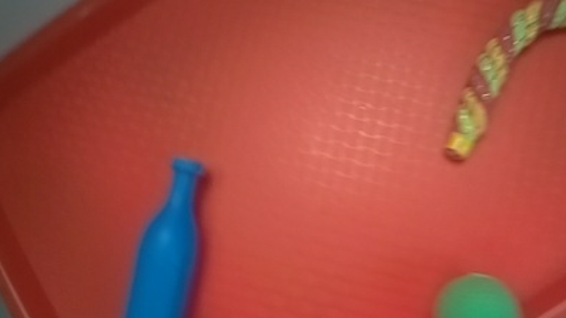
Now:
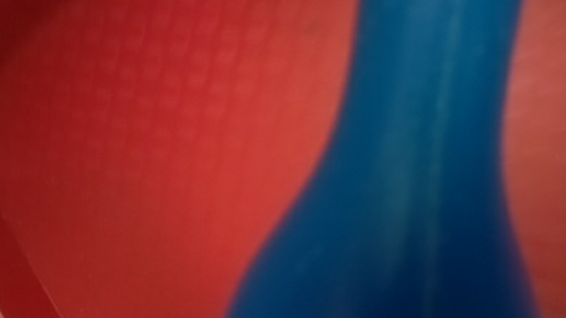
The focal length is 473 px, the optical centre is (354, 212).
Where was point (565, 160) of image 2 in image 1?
[288, 152]
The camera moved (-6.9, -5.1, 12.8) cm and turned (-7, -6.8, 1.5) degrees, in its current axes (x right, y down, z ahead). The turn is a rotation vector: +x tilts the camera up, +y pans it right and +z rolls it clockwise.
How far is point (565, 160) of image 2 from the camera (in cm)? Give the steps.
Same point in image 1: (288, 152)
Lens distortion: small
With the camera's turn undone = (288, 152) rotated by (7, 6.8, -1.5) degrees = (341, 94)
Parallax in x = 341 − 565 = -224 px
Pixels from centre = 341 − 354 = -13 px
Depth = (focal length × move right − pixels from centre × move ahead) / parallax = (473 × (-6.9) − (-13) × 12.8) / (-224) = (-3263.7 − (-166.4)) / (-224) = -3097.3 / (-224) = 13.8 cm
